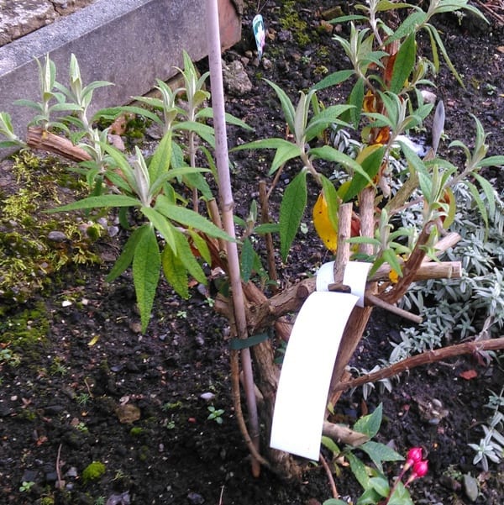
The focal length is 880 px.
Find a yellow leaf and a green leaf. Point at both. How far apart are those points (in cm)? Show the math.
Yellow leaf: pixel (324, 223), depth ≈ 57.5 cm
Green leaf: pixel (146, 274), depth ≈ 48.2 cm
Difference across the image ≈ 10.9 cm
Depth difference = 57.5 - 48.2 = 9.3 cm
Distance = √(difference across the image² + depth difference²) = √(10.9² + 9.3²) = 14.3 cm
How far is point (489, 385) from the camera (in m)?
0.749
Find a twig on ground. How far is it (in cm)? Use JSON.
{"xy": [329, 477], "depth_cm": 57.8}
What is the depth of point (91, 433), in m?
0.670
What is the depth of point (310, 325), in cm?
46.2
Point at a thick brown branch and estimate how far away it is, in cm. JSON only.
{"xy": [55, 144], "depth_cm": 51.8}
